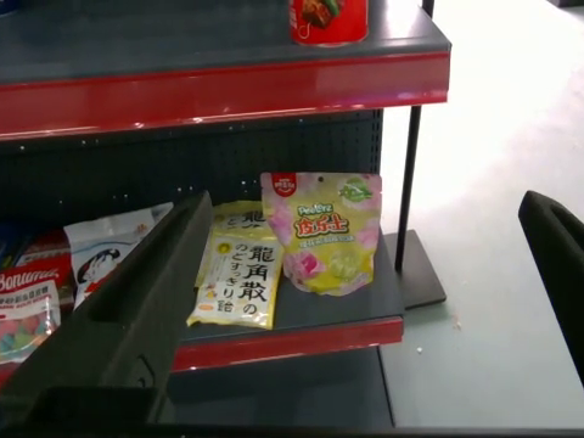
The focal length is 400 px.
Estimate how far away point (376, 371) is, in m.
0.970
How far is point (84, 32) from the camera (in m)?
0.365
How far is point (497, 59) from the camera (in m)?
2.177
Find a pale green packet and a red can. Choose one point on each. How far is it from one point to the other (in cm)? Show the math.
Pale green packet: at (320, 231), depth ≈ 59.0 cm
Red can: at (329, 18), depth ≈ 30.3 cm
Difference across the image ≈ 17.1 cm
Depth difference = 59.0 - 30.3 = 28.7 cm
Straight-line distance = sqrt(difference across the image^2 + depth difference^2) = sqrt(17.1^2 + 28.7^2) = 33.4 cm
